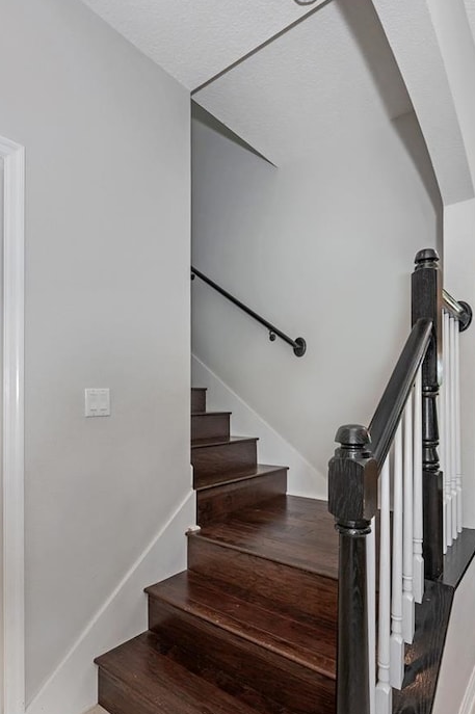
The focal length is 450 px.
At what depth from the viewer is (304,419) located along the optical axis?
3.00m

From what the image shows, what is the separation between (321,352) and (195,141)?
6.62 feet

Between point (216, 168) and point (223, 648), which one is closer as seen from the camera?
point (223, 648)

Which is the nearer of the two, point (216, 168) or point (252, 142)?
point (252, 142)

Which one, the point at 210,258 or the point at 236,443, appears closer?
the point at 236,443

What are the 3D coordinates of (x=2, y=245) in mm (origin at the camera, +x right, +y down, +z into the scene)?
(-791, -372, 1517)

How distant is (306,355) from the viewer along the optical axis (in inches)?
119

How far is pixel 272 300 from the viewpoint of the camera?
3.19 metres

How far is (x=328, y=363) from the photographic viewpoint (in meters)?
2.93

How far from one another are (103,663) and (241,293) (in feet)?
7.86

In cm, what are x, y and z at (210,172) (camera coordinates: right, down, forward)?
(-22, -145, 362)

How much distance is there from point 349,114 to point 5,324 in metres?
2.21

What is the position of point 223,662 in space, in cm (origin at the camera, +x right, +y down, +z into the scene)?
(-5, 110, 160)

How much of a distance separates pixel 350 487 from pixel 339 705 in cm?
50

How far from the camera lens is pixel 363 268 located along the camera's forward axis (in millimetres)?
2819

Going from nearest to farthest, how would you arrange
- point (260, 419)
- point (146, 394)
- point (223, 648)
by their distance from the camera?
point (223, 648) → point (146, 394) → point (260, 419)

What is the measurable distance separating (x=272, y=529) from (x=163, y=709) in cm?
91

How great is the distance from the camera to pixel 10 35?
61.0 inches

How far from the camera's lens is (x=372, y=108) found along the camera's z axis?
259 cm

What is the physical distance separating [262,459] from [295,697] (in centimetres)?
180

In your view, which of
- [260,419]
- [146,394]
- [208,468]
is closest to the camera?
[146,394]

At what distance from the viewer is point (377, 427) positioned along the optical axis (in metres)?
1.10

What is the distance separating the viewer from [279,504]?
2.72 metres
